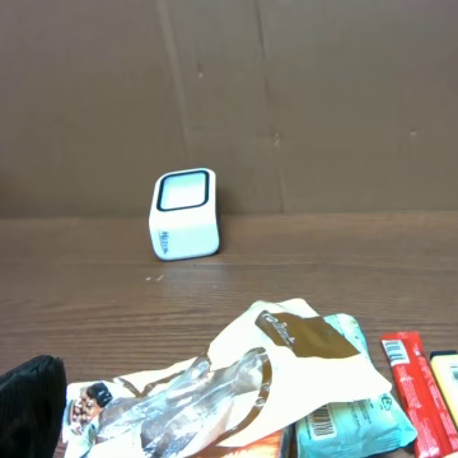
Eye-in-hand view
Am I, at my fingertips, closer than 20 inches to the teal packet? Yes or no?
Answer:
yes
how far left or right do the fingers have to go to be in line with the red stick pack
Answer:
right 4.3 inches
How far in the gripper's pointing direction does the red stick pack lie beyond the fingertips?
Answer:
6.8 inches
